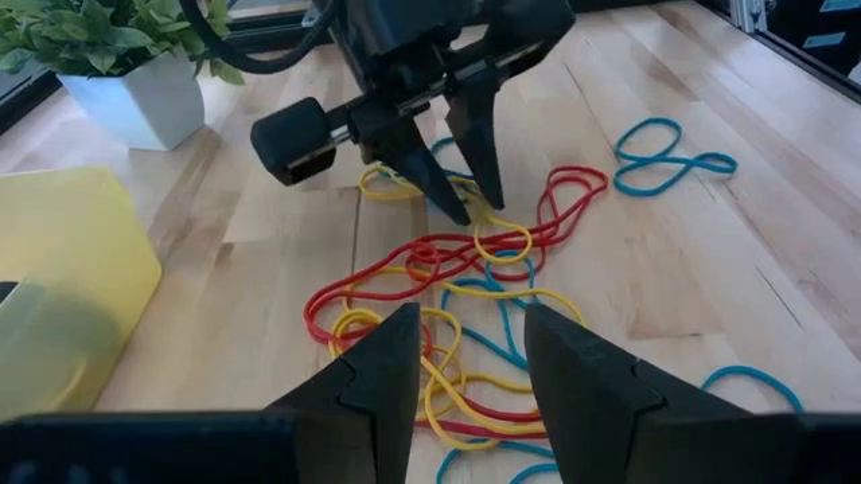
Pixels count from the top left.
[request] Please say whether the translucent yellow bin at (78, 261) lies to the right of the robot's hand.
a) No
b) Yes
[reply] a
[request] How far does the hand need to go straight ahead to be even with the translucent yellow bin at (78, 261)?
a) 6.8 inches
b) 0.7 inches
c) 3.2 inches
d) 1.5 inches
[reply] c
